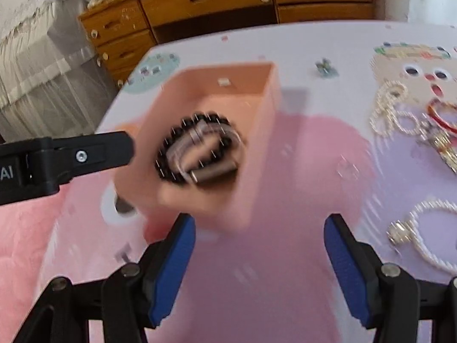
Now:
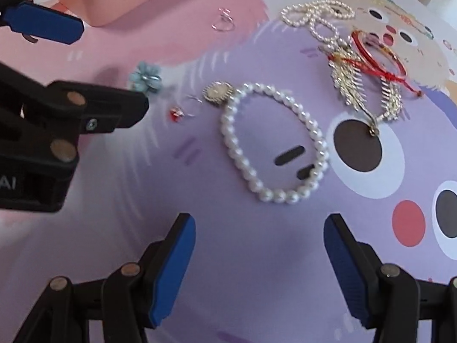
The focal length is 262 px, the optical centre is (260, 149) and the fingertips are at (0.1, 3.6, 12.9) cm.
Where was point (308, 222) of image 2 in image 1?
out of view
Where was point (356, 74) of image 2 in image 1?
[456, 150]
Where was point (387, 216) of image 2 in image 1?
out of view
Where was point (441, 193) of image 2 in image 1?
out of view
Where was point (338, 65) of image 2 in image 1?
[446, 153]
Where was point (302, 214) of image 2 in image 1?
out of view
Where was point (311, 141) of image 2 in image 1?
out of view
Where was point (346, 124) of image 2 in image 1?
out of view
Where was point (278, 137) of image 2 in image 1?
[449, 233]
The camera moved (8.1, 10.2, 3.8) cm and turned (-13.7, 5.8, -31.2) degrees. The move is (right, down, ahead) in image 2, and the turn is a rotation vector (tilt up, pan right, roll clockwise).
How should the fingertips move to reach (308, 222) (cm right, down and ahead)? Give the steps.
Match in image 1: out of view, so can't triangulate
Depth ≈ 14.3 cm
Right of the camera = (x - centre x) × depth / focal length = (308 - 260) × 14.3 / 262 = 2.6 cm
Down from the camera = (y - centre y) × depth / focal length = (222 - 149) × 14.3 / 262 = 4.0 cm
From the fingertips = (right, down, depth) - fingertips = (2.6, 4.0, 14.3) - (0.1, 3.6, 12.9) = (2.5, 0.4, 1.4) cm
Is that point where the fingertips would close? maybe
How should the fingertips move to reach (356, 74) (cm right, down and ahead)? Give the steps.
Match in image 1: (456, 150)
Lens distortion: too large to triangulate
Depth ≈ 18.2 cm
Right of the camera ≈ 7.2 cm
Down from the camera ≈ -5.7 cm
From the fingertips = (right, down, depth) - fingertips = (7.2, -5.7, 18.2) - (0.1, 3.6, 12.9) = (7.1, -9.3, 5.3) cm
Is that point where the fingertips would close? no
